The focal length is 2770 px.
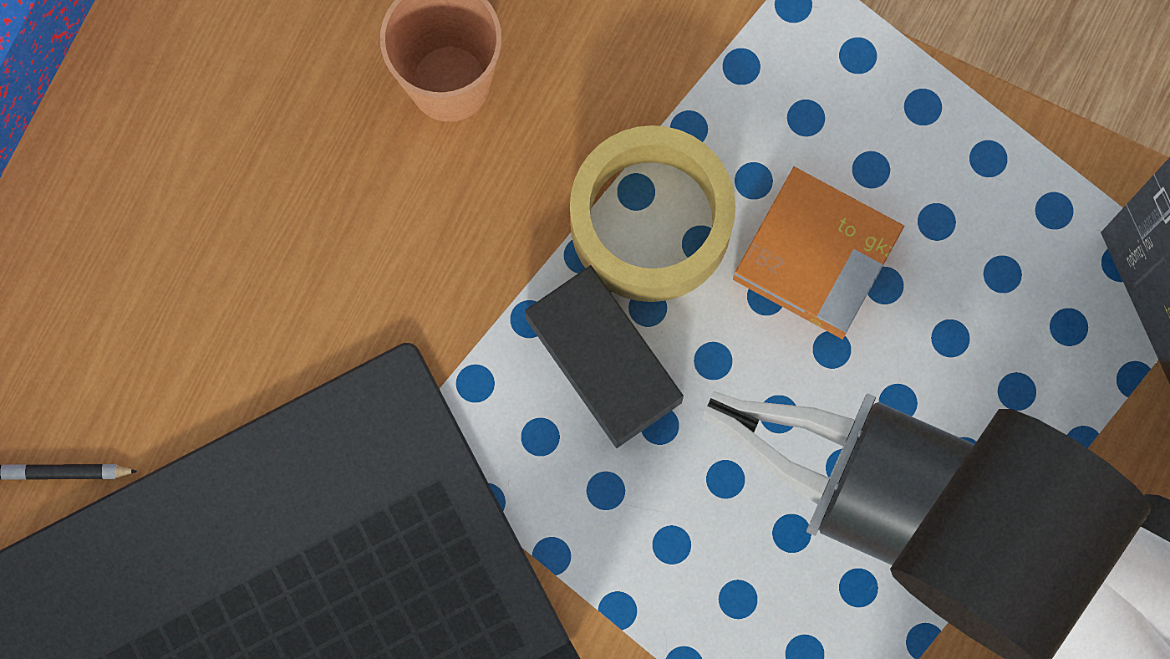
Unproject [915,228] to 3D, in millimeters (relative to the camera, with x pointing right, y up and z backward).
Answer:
(204, 62, -1711)

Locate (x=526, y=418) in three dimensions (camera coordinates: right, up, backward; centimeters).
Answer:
(-3.5, -5.4, -169.2)

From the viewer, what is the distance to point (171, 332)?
1.701 metres

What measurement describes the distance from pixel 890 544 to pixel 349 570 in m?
0.338

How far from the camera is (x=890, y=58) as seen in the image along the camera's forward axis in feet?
5.671

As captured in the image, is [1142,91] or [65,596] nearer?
[65,596]

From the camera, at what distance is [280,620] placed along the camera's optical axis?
5.445 ft

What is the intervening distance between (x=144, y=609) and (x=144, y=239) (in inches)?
9.00

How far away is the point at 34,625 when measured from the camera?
1660mm

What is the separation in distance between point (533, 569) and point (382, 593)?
93 mm

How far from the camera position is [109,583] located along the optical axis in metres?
1.664

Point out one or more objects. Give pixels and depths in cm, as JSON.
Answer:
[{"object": "cup", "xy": [442, 53], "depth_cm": 172.6}, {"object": "pen", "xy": [63, 472], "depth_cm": 167.8}]

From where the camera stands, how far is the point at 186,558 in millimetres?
1667

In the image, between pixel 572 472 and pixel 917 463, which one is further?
pixel 572 472

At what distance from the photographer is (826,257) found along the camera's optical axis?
5.517 ft

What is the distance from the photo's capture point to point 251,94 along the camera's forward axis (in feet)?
5.662

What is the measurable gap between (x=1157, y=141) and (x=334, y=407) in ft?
3.180

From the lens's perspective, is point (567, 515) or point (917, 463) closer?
point (917, 463)
